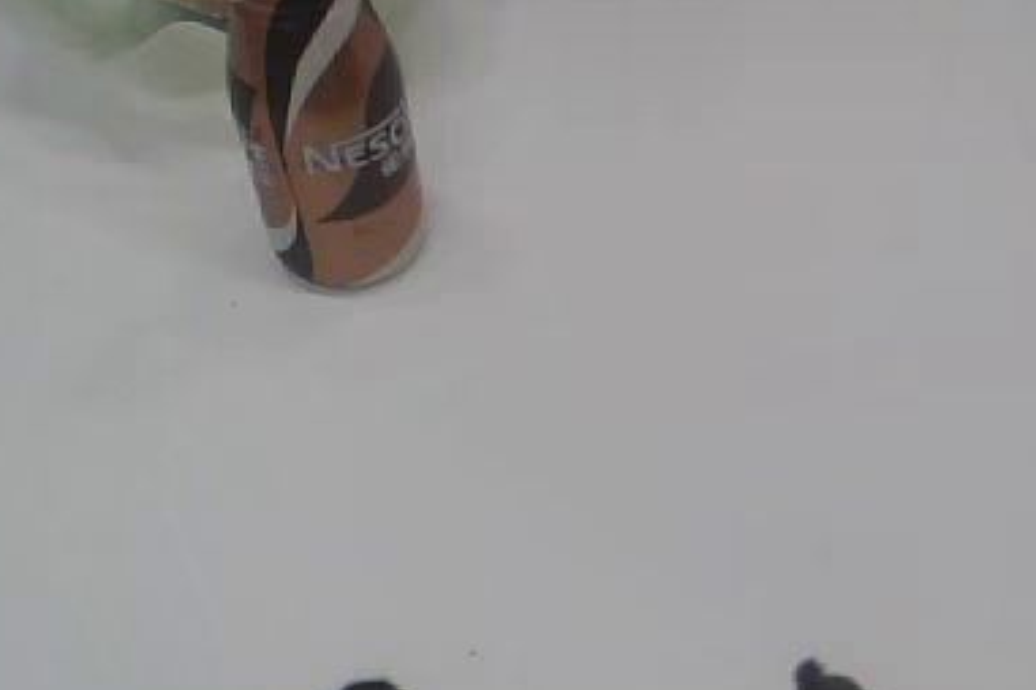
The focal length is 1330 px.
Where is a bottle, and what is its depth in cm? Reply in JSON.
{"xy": [314, 71], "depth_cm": 41.8}
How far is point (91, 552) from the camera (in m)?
0.422
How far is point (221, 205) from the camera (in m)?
0.519
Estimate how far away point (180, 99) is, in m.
0.559
